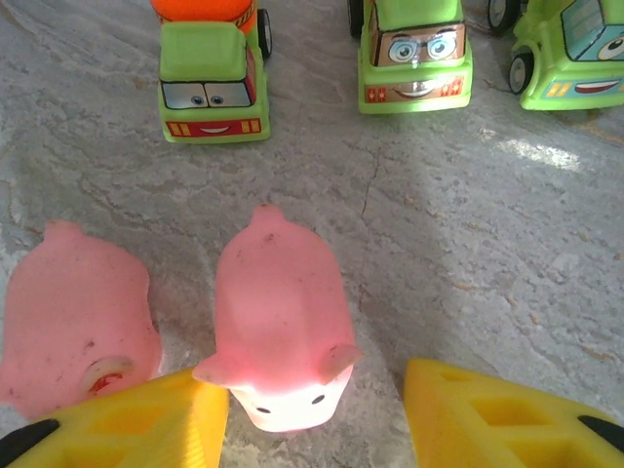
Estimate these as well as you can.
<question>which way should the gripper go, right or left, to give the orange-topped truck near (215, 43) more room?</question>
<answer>right</answer>
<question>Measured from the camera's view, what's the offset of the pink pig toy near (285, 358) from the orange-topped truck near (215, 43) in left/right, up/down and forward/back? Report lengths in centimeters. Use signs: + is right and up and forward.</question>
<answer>(+1.7, -6.8, -1.4)</answer>
